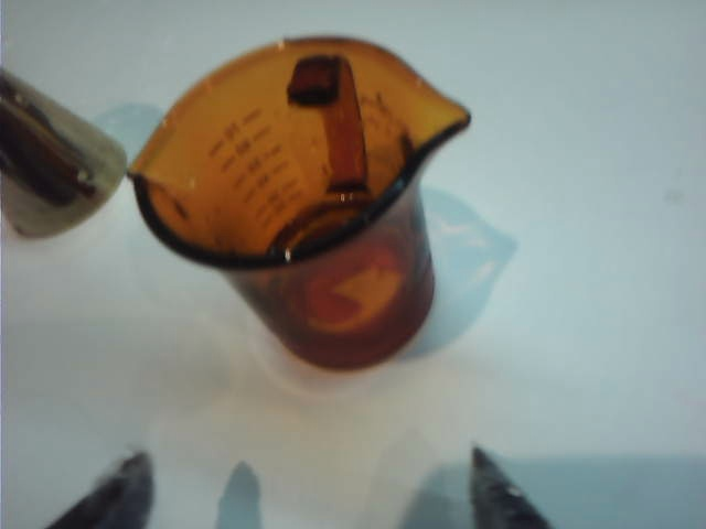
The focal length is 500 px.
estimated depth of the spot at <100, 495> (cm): 8
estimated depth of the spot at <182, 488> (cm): 13
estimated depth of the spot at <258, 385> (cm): 14
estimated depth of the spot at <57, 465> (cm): 14
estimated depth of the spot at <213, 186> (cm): 12
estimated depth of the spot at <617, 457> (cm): 11
